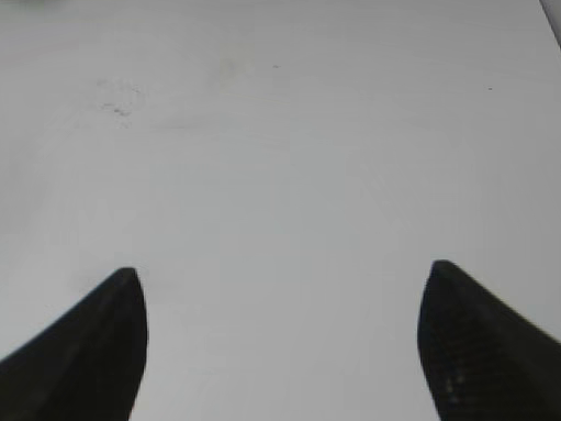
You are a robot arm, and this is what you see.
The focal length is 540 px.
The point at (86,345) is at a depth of 88 millimetres.
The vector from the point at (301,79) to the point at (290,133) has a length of 70 millimetres.
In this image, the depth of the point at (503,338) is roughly 87 millimetres.
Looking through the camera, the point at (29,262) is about 348 millimetres away.
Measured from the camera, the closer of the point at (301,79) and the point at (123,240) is the point at (123,240).
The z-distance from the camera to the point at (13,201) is 377 millimetres.
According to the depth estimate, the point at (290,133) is 433 millimetres from the camera.
